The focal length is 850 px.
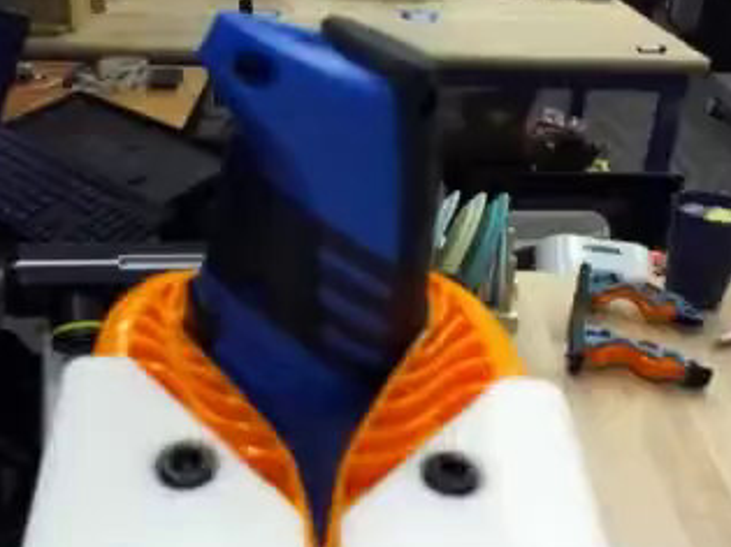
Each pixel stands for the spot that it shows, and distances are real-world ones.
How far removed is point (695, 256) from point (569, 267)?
139 mm

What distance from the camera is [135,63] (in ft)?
7.043

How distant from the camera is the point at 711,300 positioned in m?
0.863

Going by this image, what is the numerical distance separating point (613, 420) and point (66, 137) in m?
0.861

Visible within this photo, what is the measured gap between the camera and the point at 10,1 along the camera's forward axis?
2082 millimetres

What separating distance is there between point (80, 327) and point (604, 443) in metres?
0.522

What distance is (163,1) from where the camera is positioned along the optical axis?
103.94 inches

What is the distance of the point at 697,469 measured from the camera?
665 mm

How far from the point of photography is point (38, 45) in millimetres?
2077

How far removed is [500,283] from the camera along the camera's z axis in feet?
2.725

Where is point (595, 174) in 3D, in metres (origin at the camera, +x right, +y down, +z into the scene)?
(0.402, -0.175, 1.525)

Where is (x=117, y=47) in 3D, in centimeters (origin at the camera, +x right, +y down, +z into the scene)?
(-63.9, -58.3, 212.5)

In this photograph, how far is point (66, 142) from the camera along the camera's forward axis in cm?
118.1

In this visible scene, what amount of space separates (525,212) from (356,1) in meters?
1.403

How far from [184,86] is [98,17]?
1.216 feet

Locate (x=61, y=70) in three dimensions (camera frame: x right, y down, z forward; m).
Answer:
(-0.755, -0.505, 2.043)

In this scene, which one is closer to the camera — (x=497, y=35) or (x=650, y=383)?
(x=650, y=383)

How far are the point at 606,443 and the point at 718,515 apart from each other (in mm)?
93

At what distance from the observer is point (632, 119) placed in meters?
3.669
